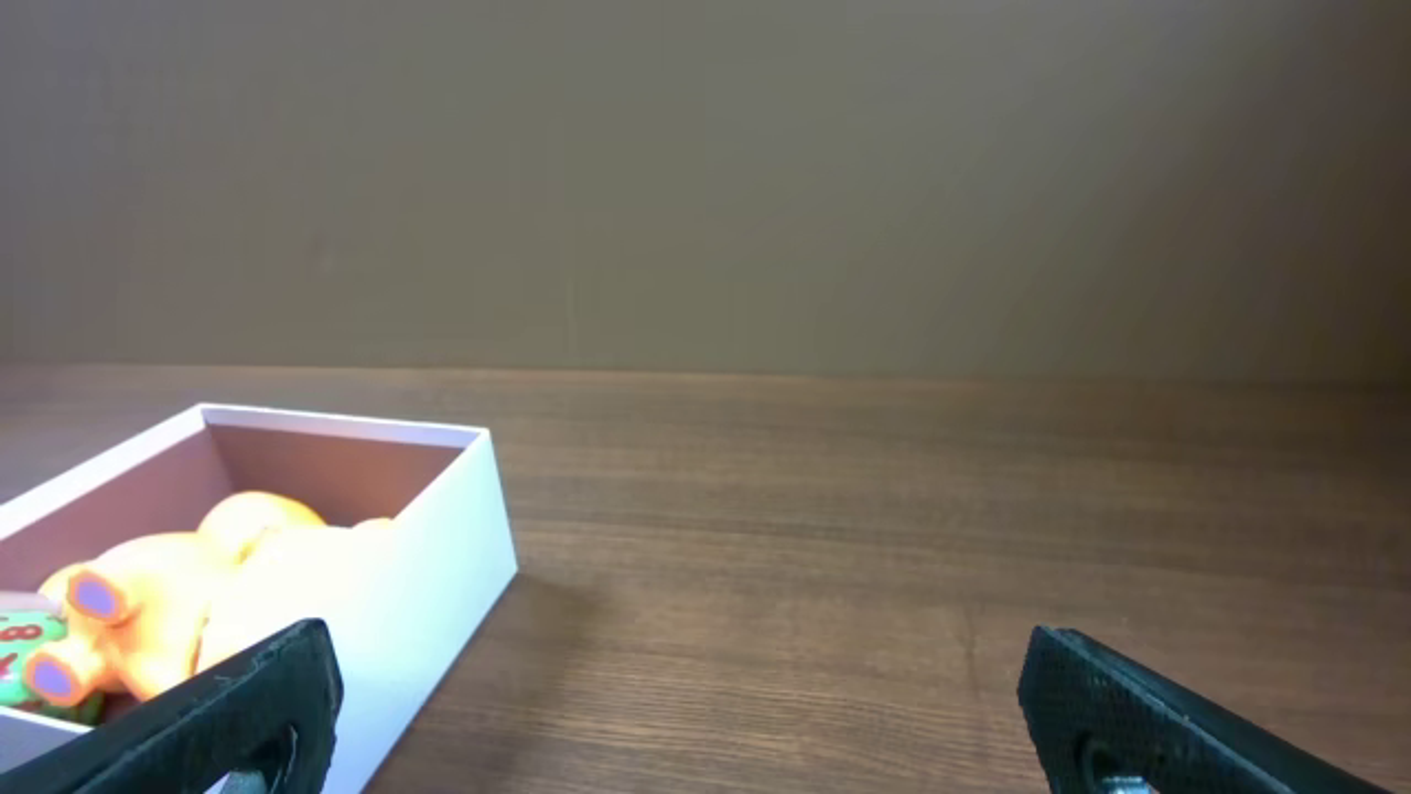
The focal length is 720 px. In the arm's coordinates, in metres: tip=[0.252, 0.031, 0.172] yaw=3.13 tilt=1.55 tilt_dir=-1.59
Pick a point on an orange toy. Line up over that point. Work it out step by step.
Orange toy: at (135, 596)
Going straight down, the gripper lands: below the picture
Error right in the picture ≈ -0.224 m
Error up in the picture ≈ 0.142 m
Picture right, in the arm's axes = (cos(yaw), sin(yaw)) = (cos(3.13), sin(3.13)) = (-1.000, 0.012)
Picture up, in the arm's axes = (-sin(yaw), cos(yaw)) = (-0.012, -1.000)
Move = error right × picture right + error up × picture up = -0.224 × (-1.000, 0.012) + 0.142 × (-0.012, -1.000) = (0.222, -0.145) m
Target = tip + move = (0.252, 0.031) + (0.222, -0.145) = (0.474, -0.114) m
Distance to move = √(0.222² + (-0.145)²) = 0.265 m
Lined up to begin with (within 0.02 m)? 0.265 ≥ 0.02, so no
